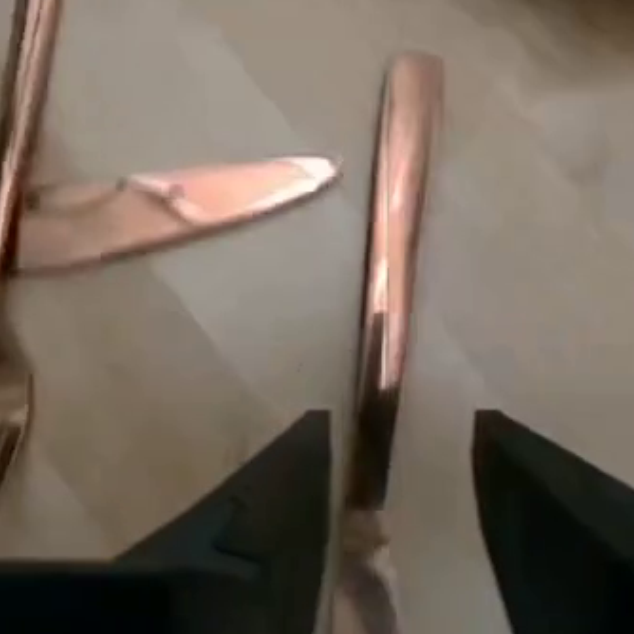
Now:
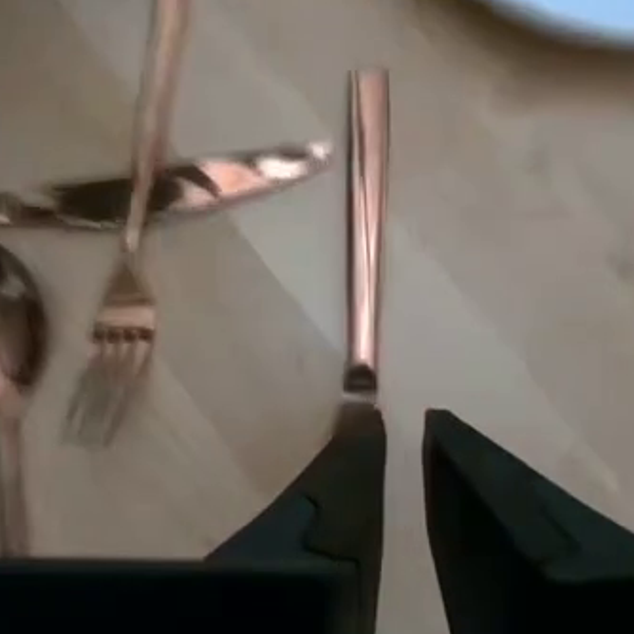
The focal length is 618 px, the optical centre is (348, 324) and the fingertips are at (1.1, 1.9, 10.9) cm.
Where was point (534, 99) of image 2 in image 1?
[590, 73]
